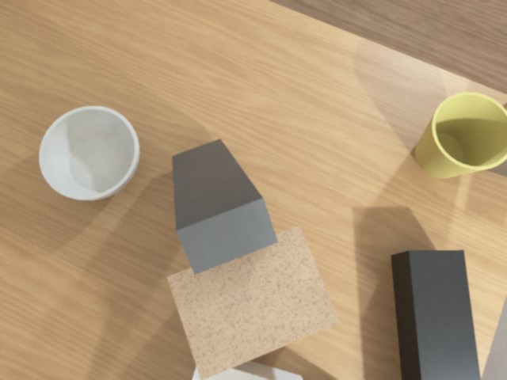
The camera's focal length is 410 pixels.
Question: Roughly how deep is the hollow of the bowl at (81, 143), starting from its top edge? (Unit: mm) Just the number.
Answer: 34

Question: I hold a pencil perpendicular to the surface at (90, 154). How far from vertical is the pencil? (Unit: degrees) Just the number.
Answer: 0

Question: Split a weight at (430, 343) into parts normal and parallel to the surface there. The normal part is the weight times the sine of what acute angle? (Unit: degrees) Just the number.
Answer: 90

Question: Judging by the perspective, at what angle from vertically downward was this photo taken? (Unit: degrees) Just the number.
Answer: 14

